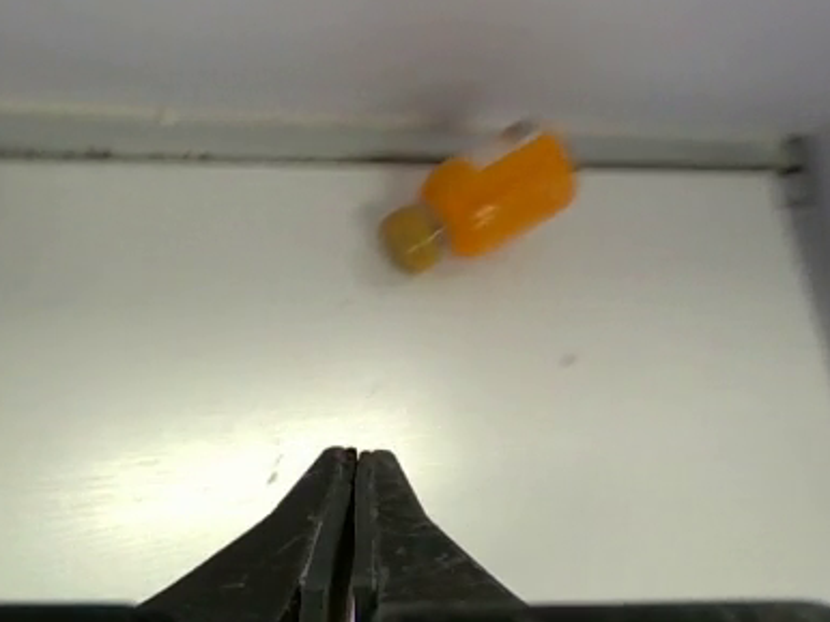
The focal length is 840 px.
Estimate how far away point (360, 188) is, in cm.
53.4
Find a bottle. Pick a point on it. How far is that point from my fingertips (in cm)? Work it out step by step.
Where the fingertips would meet: at (355, 463), depth: about 14.9 cm
Bottle: at (484, 196), depth: about 49.4 cm
Forward = object depth - fingertip depth = 49.4 - 14.9 = 34.5 cm
Right of the fingertips: about 6.2 cm
Down from the fingertips: about -11.8 cm
Total distance = sqrt(forward^2 + right^2 + down^2) = sqrt(34.5^2 + 6.2^2 + (-11.8)^2) = 37.0 cm
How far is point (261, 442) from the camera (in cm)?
46.6
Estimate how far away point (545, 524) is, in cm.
51.8
